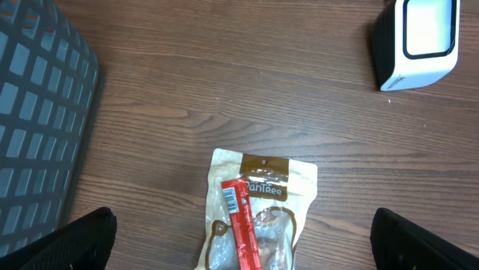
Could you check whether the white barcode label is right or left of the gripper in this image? left
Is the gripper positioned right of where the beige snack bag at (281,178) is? No
